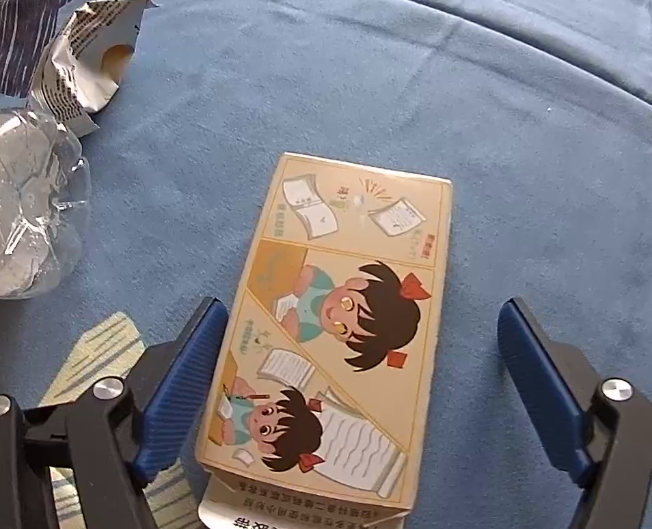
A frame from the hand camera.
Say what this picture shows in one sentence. A small tan box with cartoon drawings of a dark-haired girl lies on blue fabric between the two blue-padded jaws of a gripper.
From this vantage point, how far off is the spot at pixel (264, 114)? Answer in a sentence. Its depth is about 0.161 metres.
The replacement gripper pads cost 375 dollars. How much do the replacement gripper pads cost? 375 dollars
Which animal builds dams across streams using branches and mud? The beaver
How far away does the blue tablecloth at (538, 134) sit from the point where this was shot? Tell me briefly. Roughly 0.152 metres.
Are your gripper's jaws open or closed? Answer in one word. Open
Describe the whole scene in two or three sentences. A tan box printed with cartoon girls wearing red bows and drawings of paper rests on a blue cloth, with my gripper's jaws on either side of it. At the left edge are a clear plastic item and a crumpled wrapper with printed text. A pale yellow striped patch shows on the lower left, partly behind the gripper.
